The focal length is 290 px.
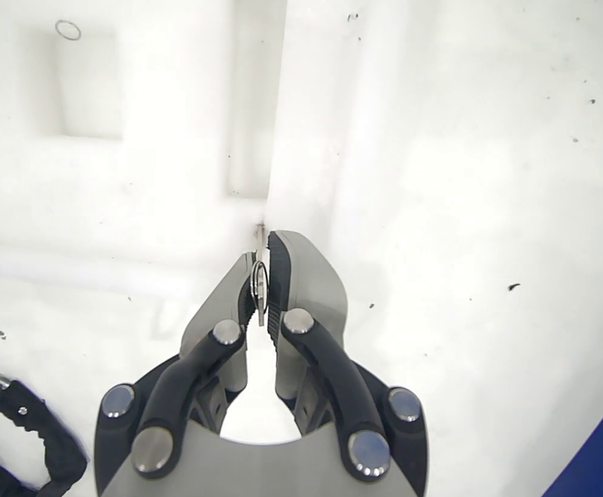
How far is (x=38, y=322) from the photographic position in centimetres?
20.9

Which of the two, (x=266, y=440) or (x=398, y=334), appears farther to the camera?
(x=266, y=440)

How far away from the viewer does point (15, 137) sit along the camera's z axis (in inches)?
5.40

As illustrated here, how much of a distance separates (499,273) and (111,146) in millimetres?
255

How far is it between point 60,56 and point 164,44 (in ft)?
0.179

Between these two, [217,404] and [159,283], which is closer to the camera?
[217,404]

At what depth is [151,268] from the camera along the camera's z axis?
182 mm

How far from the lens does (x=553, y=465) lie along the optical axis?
28.8 centimetres

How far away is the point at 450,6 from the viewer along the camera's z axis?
0.140 meters

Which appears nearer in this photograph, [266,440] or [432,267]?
[432,267]

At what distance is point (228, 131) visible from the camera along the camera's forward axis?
0.486ft

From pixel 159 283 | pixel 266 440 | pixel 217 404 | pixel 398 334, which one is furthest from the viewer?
pixel 266 440

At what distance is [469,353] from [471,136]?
6.29 inches

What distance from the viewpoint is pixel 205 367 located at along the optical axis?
0.242 feet

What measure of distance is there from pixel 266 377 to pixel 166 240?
0.460ft

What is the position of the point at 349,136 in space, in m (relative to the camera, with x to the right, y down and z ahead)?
(0.024, -0.060, 0.156)

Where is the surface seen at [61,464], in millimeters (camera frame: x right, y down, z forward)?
(-246, 224, 252)

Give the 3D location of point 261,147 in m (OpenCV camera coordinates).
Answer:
(-0.023, -0.055, 0.156)

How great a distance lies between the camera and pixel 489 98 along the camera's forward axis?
16.1 cm

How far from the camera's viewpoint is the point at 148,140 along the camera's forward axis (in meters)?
0.145

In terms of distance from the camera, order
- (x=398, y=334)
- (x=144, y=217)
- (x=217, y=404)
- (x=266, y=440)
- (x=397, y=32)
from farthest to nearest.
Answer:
(x=266, y=440) > (x=398, y=334) > (x=144, y=217) > (x=397, y=32) > (x=217, y=404)

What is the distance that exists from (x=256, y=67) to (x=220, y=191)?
2.58 inches
